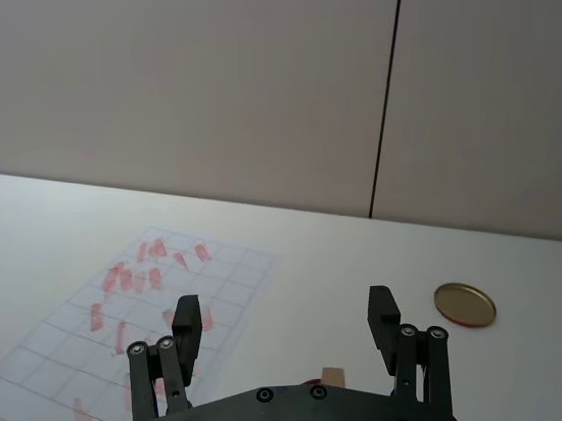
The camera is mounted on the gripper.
Is the surface at (367,158) or is the surface at (143,347) the farther one from the camera?
(A) the surface at (143,347)
(B) the surface at (367,158)
(B) the surface at (367,158)
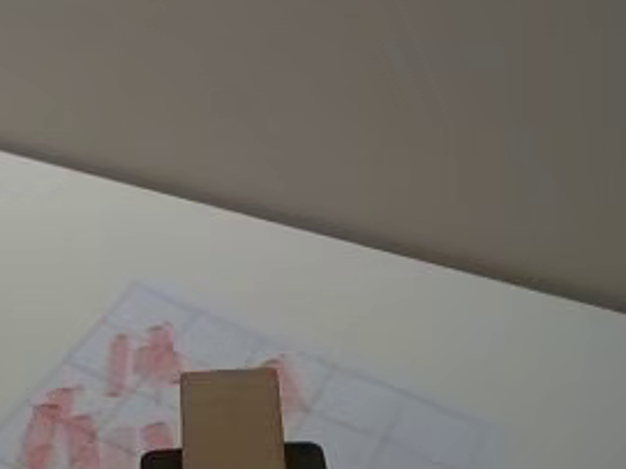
Is the surface at (518,463) or is the surface at (188,63) the farther one from the camera?
(A) the surface at (188,63)
(B) the surface at (518,463)
(A) the surface at (188,63)
